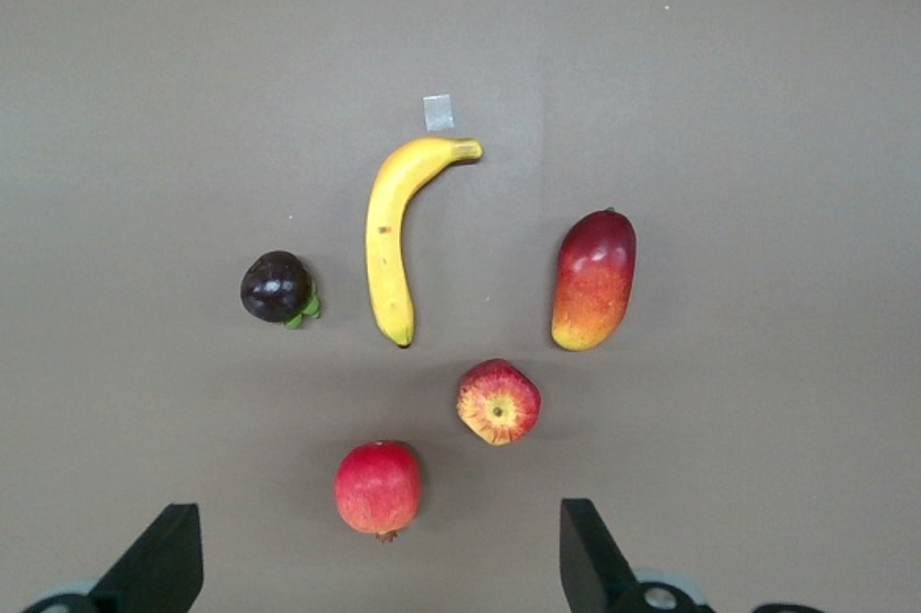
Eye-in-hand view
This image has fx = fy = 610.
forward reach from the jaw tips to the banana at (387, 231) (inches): 14
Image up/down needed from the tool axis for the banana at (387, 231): up
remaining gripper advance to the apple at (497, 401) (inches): 13
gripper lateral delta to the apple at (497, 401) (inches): right: 3
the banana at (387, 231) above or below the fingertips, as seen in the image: above
